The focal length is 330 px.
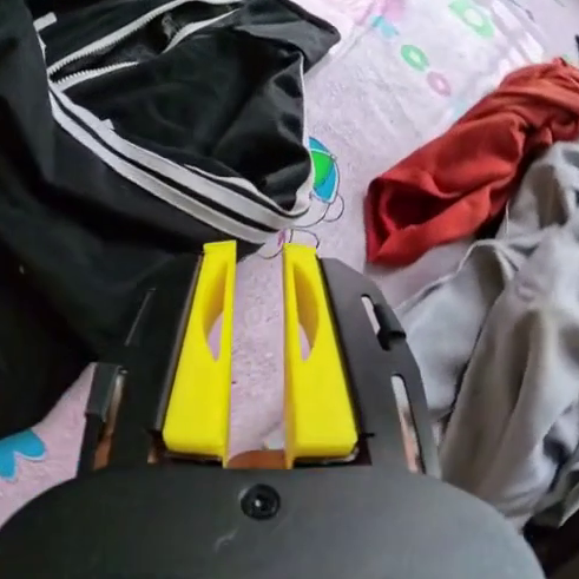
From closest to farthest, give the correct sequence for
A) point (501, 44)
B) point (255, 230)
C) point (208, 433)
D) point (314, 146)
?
point (208, 433) < point (255, 230) < point (314, 146) < point (501, 44)

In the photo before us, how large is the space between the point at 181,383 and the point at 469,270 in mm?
268

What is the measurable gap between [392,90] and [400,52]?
0.220 ft

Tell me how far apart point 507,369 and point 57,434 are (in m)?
0.357

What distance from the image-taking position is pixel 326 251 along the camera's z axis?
27.6 cm

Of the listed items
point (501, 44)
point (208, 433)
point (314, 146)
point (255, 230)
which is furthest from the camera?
point (501, 44)

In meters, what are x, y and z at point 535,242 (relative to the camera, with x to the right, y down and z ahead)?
(0.225, -0.034, 0.253)

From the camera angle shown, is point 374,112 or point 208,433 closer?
point 208,433

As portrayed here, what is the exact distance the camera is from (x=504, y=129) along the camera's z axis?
24.7 cm

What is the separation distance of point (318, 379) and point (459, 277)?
9.38 inches

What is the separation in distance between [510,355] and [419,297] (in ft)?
0.288

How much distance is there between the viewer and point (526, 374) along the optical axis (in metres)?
0.201

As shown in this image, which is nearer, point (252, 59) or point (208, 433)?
point (208, 433)

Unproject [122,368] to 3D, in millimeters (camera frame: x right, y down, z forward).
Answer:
(-39, 20, 71)

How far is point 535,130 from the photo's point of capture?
10.39 inches

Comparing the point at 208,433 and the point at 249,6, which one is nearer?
the point at 208,433

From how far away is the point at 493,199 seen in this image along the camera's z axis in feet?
0.922

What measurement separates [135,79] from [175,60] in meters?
0.040

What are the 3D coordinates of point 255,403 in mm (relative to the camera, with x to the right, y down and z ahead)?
(-26, 91, 256)

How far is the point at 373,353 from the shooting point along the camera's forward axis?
82 millimetres

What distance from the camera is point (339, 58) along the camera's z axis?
0.293 meters

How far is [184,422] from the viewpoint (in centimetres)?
6.4

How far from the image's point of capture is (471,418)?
0.805 ft
